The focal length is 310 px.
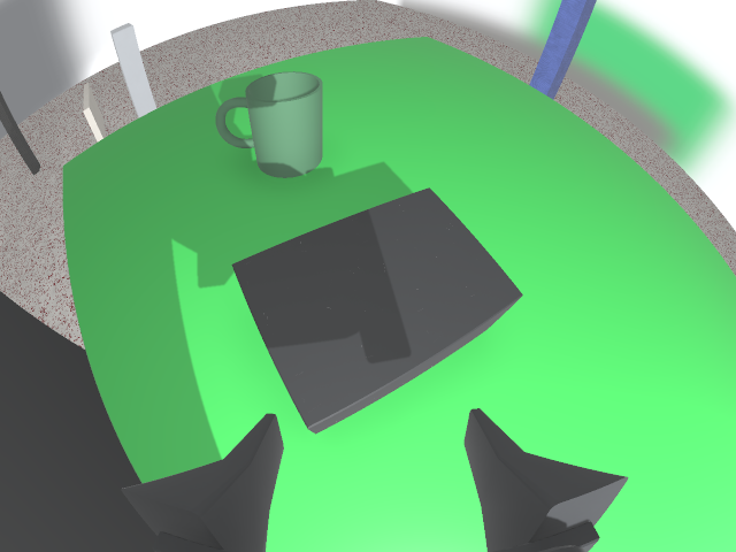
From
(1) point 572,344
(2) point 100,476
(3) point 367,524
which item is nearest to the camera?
(3) point 367,524

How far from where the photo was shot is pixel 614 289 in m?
0.258

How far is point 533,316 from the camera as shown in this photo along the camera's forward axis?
9.16 inches

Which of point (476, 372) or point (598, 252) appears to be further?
point (598, 252)

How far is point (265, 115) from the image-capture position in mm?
228

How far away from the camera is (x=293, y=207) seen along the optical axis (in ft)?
0.879

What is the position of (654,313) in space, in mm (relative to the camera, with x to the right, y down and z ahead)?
(326, 42, 248)

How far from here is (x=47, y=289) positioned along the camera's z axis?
0.890 meters

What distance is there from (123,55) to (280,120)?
174.9cm

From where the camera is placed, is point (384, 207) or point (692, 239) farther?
point (692, 239)

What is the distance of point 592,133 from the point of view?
0.454 m

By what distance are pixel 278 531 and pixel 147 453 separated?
101 millimetres

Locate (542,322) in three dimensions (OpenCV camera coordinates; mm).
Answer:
(145, 39, 231)

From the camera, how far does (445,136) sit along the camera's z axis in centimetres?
35.5

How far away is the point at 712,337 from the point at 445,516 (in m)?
0.447

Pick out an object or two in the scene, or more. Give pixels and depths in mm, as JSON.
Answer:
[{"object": "box", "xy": [372, 303], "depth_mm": 163}, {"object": "mug", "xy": [281, 122], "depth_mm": 234}]

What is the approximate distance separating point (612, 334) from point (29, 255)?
2159 mm

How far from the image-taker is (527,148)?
0.369 metres
